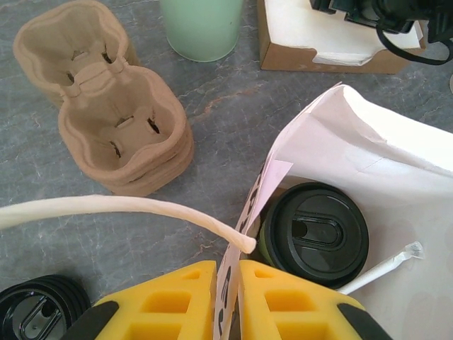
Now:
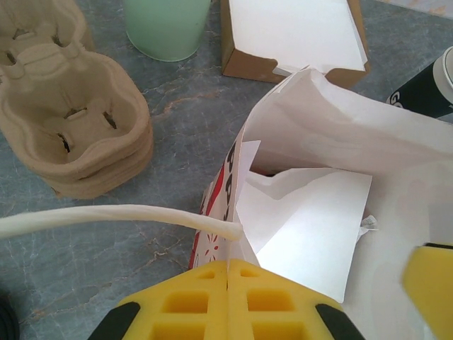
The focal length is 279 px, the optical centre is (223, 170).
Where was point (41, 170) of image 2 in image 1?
[96, 176]
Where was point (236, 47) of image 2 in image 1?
[272, 41]
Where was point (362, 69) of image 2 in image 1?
[417, 45]
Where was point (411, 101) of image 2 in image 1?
out of view
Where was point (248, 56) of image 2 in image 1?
[285, 48]
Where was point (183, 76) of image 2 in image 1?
[222, 74]
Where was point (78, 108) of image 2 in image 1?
[126, 117]
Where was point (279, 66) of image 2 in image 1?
[318, 55]
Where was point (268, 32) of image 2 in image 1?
[306, 20]
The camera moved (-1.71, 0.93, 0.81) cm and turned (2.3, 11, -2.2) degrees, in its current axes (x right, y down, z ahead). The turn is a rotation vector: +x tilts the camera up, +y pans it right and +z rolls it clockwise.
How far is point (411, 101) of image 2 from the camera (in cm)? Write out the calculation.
In image 1: out of view, so can't triangulate
Estimated depth: about 41.6 cm
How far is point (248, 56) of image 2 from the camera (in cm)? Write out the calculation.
In image 1: (285, 48)
Lens distortion: small
Without the rotation = (285, 48) rotated by (-2.3, -11, 2.2) degrees = (234, 65)
Shift in x = 234 - 248 = -14 px
Pixels from centre = 234 - 223 = 11 px
Depth = (focal length * move right - pixels from centre * move ahead) / shift = (279 * (-1.71) - 11 * 0.81) / (-14) = (-477.09 - 8.91) / (-14) = -486 / (-14) = 34.7 cm
